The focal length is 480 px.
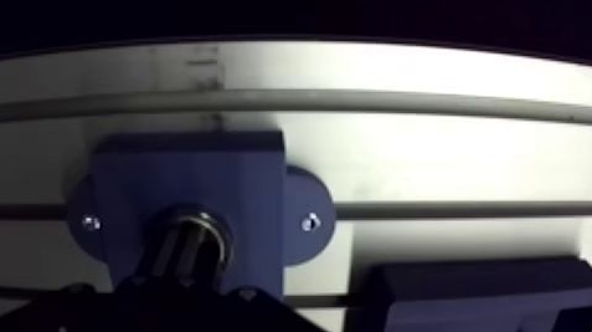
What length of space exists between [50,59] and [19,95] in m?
0.023

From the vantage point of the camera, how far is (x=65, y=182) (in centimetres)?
19.7

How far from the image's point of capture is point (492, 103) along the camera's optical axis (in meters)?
0.201

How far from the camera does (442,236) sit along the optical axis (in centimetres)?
21.8

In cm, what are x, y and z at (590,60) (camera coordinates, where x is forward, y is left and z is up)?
(19.3, -14.1, 5.3)

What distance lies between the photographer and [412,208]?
21.9cm

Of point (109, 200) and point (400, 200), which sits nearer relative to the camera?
point (109, 200)

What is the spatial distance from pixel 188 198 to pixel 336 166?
0.212ft

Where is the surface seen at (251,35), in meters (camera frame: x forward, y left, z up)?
(0.185, 0.017, 0.052)

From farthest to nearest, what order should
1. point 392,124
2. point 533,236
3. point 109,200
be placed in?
point 533,236, point 392,124, point 109,200

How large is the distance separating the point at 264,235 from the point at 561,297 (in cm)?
14.9

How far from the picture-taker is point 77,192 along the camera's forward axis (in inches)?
7.49

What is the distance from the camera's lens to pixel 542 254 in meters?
0.227

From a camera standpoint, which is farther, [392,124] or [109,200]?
[392,124]

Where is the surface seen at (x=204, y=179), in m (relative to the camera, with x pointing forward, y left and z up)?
(0.174, 0.034, -0.005)

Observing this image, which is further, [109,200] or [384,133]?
[384,133]

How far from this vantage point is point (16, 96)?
181mm

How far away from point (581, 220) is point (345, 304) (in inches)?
5.34

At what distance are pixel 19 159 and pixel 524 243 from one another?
0.820 feet

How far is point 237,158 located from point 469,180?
0.351ft

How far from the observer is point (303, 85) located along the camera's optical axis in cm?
18.9

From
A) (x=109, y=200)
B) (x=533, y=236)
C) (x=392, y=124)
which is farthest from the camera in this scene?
(x=533, y=236)

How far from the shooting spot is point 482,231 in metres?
0.219
